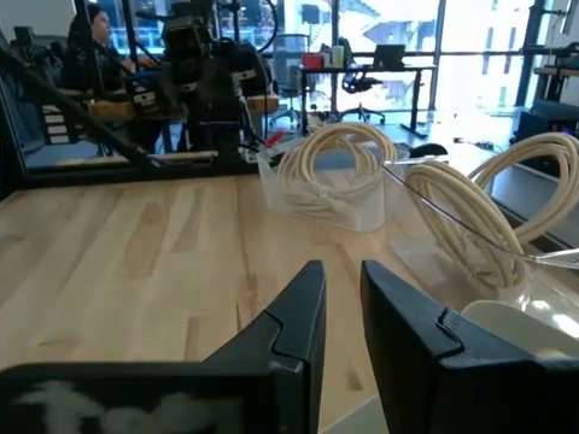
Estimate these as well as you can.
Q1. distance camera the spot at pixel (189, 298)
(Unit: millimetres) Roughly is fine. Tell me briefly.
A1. About 393 mm from the camera.

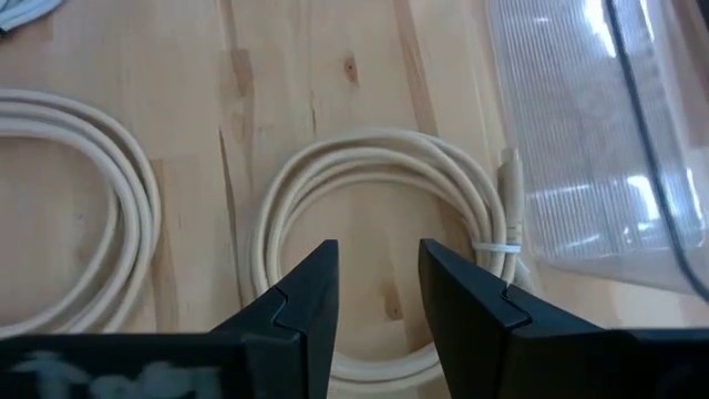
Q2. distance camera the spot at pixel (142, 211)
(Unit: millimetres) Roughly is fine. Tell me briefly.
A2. About 195 mm from the camera.

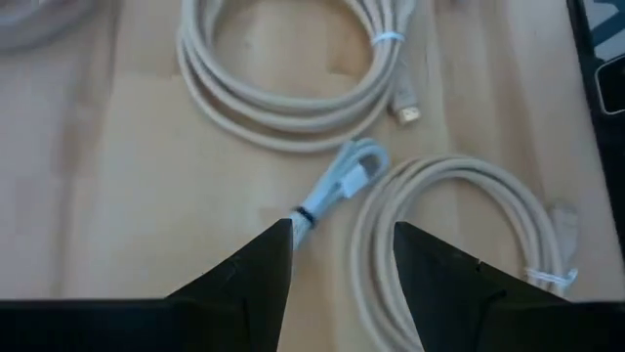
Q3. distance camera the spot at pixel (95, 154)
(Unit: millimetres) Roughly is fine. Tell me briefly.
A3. About 171 mm from the camera.

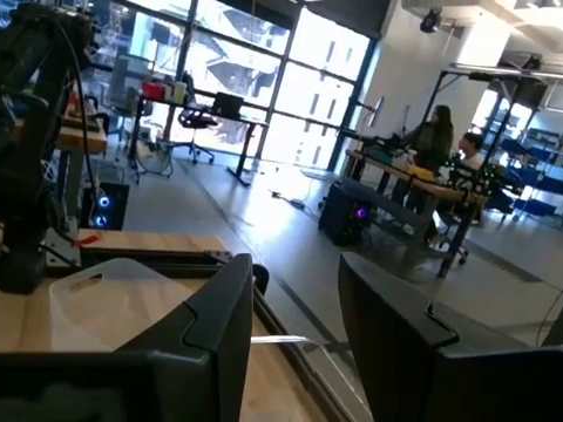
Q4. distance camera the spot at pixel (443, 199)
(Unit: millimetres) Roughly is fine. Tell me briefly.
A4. About 3319 mm from the camera.

